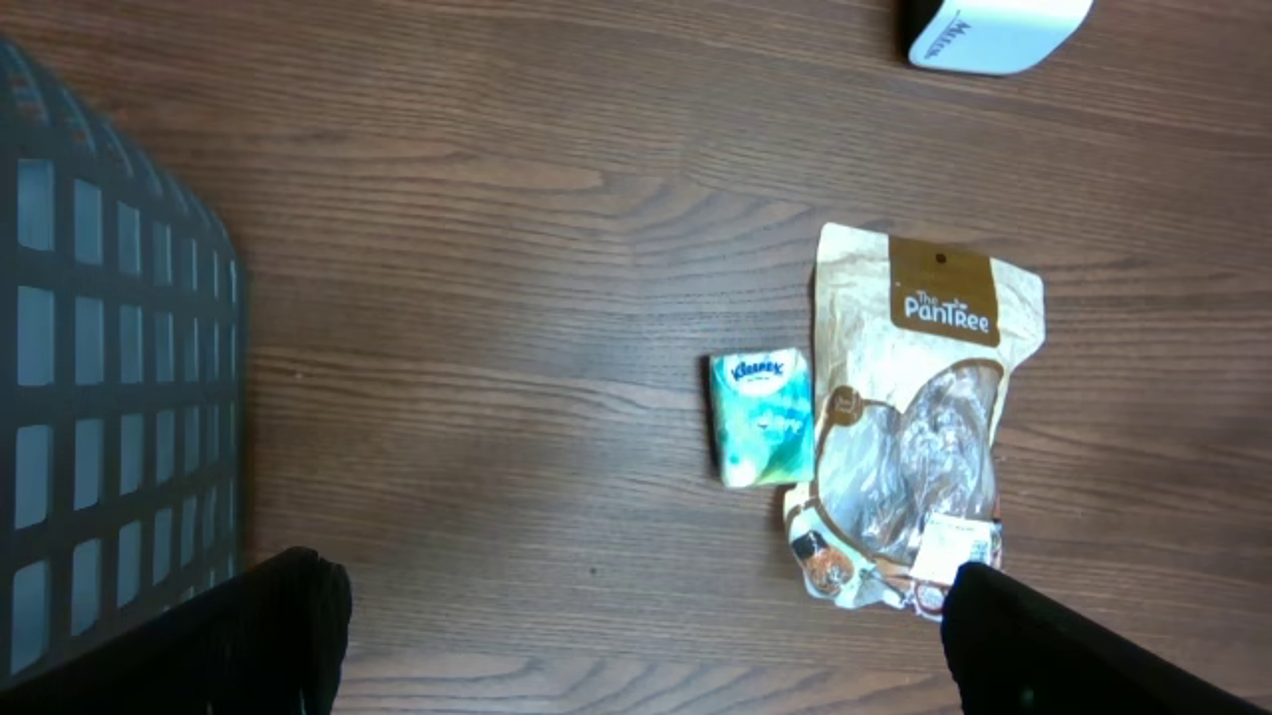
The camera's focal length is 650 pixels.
The physical width of the teal packet comes out to 53 mm.
